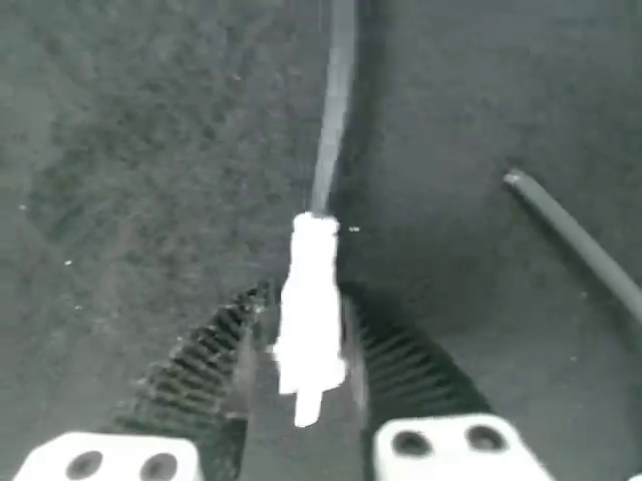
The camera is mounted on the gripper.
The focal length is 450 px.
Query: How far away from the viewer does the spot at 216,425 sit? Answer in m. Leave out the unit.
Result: 0.082
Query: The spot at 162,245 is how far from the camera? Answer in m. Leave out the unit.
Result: 0.122
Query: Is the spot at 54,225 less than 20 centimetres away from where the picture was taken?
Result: yep
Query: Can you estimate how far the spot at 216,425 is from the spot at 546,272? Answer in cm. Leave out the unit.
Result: 9.3
